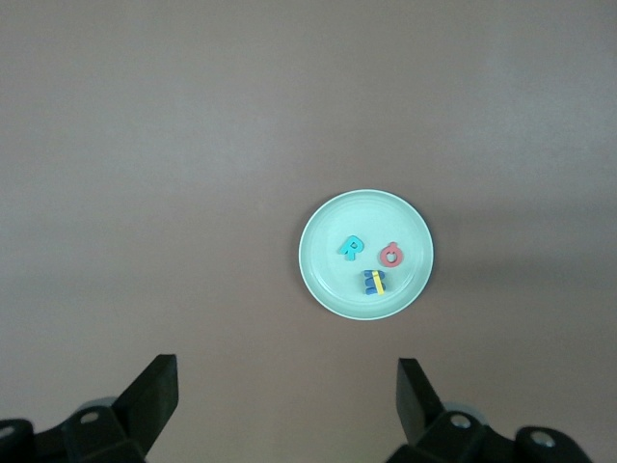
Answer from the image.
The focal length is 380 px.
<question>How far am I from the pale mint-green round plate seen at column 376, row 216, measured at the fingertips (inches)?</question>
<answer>16.8 in.</answer>
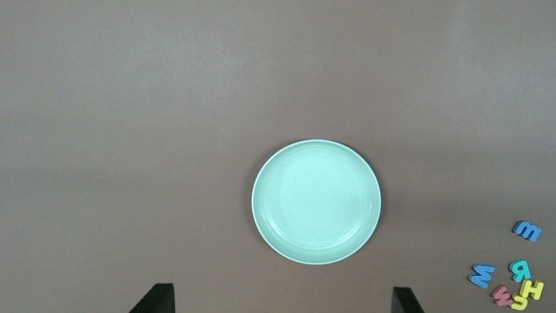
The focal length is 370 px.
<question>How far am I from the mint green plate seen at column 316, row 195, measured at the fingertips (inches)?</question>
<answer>16.7 in.</answer>
